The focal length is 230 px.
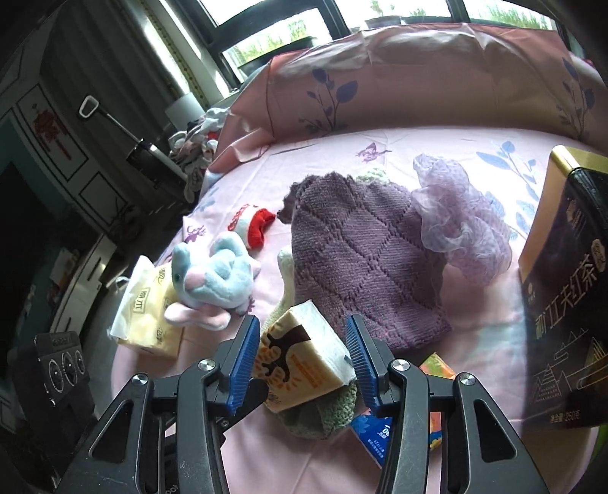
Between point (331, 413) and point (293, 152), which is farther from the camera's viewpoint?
point (293, 152)

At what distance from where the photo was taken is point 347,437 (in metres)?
0.131

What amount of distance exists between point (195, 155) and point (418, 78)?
59.4cm

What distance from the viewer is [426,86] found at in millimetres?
301

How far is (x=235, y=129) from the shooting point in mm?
502

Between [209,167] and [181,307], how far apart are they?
1.392 ft

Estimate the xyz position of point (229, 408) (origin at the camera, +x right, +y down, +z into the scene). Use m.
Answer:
(-0.024, 0.049, 0.064)

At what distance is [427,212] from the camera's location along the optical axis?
0.136 metres

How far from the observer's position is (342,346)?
0.425 ft

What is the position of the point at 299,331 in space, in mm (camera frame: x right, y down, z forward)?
(-1, 38, 122)

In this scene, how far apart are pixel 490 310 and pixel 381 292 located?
103 mm

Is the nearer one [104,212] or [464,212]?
[464,212]

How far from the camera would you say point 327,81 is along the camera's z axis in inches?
15.32

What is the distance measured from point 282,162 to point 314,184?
1.009 ft

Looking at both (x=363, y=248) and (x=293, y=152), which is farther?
(x=293, y=152)

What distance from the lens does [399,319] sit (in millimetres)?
145

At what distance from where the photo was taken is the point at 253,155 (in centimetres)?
49.4

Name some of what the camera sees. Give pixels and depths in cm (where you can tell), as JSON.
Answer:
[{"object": "blue plush bunny", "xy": [212, 281], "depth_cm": 20.5}, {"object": "red sock", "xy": [254, 224], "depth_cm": 29.1}, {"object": "purple knitted cloth", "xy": [361, 258], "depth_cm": 14.9}, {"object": "lilac mesh puff", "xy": [463, 224]}]
